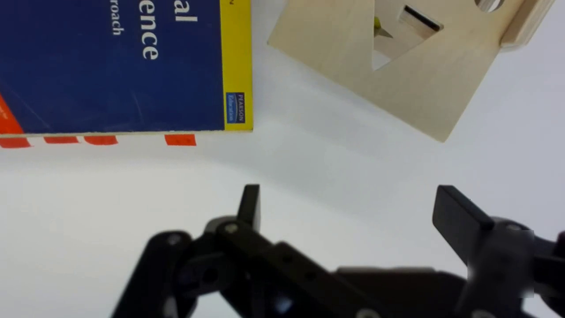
Does the spot at pixel column 32, row 289 lie farther from the camera than the lid at column 424, row 92?
1) Yes
2) No
=> 1)
Does the spot at pixel column 540, row 217 lie farther from the camera than the spot at pixel column 34, row 169?
1) Yes
2) No
=> 1)
Does the spot at pixel column 112, row 150 lie farther from the camera than the spot at pixel column 99, row 64?
1) Yes
2) No
=> 1)
Does the spot at pixel column 169, row 107 lie farther from the camera than the spot at pixel column 5, row 236?
1) Yes
2) No
=> 2)
